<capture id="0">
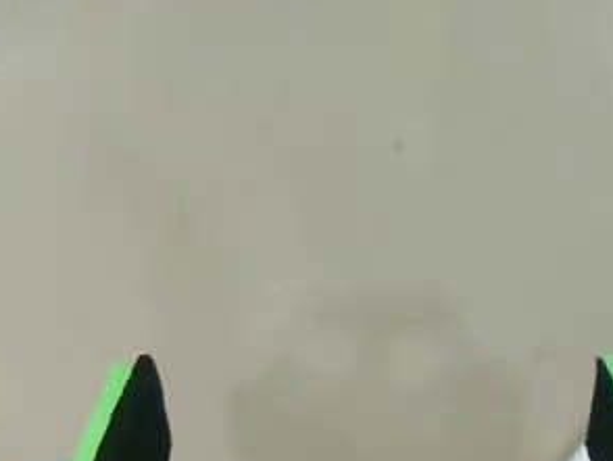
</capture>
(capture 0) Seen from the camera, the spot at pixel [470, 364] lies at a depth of 43.5 centimetres.
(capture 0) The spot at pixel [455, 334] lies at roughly 43.9 centimetres from the camera.
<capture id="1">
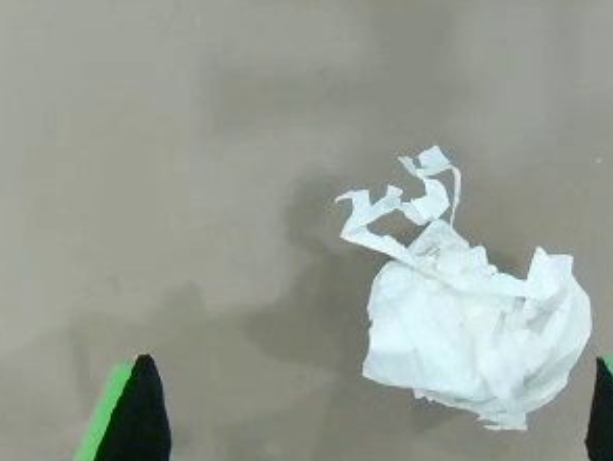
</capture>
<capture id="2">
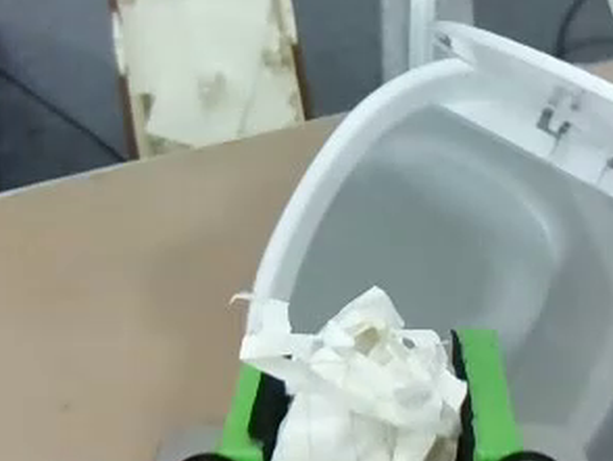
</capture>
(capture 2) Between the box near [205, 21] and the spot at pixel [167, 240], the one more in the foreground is the spot at pixel [167, 240].
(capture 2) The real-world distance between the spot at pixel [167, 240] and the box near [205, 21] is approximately 78.5 centimetres.
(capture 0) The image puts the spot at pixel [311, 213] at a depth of 45.6 centimetres.
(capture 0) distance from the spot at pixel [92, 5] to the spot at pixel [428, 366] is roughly 32.2 centimetres
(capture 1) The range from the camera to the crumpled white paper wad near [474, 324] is 14.2 centimetres.
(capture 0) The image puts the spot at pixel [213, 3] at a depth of 48.2 centimetres.
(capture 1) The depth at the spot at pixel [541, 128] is 16.0 centimetres.
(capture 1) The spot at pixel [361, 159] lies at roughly 16.5 centimetres from the camera.
